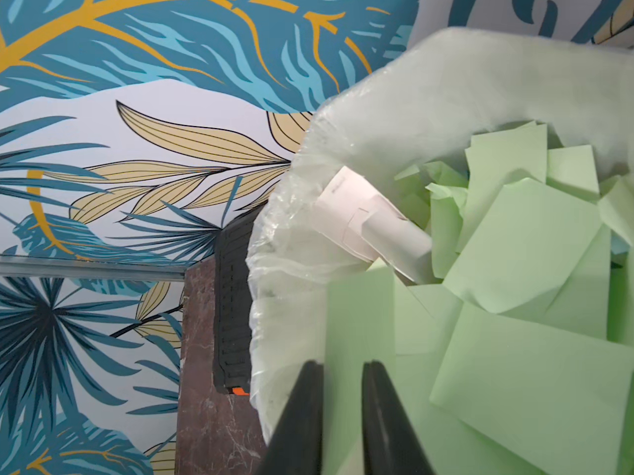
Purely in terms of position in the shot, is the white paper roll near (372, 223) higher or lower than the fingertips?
higher

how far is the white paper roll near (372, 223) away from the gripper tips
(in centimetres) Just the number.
13

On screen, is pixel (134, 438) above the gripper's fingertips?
no

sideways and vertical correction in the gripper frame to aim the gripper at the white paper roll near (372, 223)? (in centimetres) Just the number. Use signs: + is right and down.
[2, 3]

